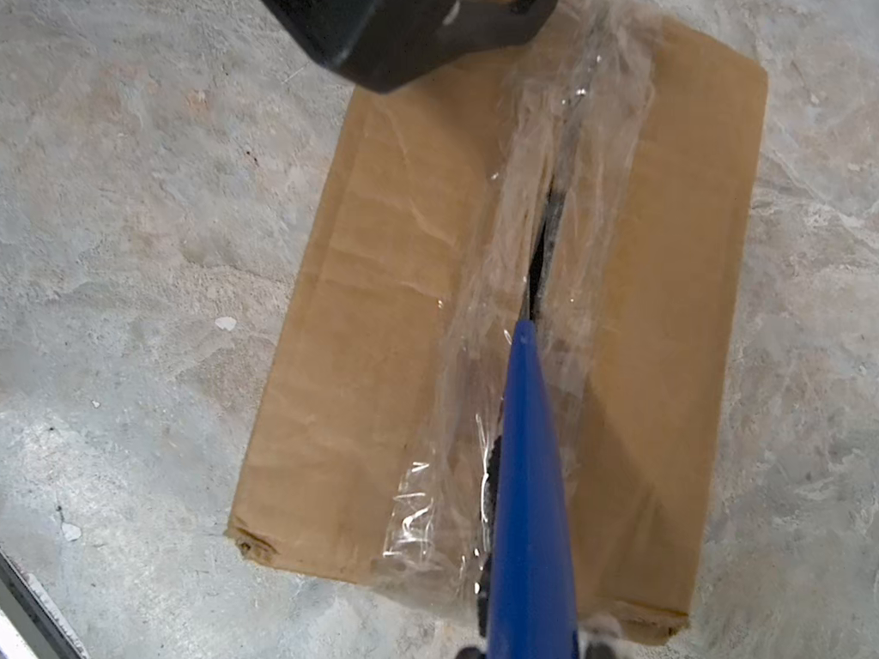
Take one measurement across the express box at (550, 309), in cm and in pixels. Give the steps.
True span ≈ 12.9 cm
Endpoints: (307, 243), (727, 358)
Span in pixels = √((727 − 307)² + (358 − 243)²) = 435 px
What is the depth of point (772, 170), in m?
0.40
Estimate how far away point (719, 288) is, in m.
0.19
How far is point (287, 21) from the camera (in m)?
0.10
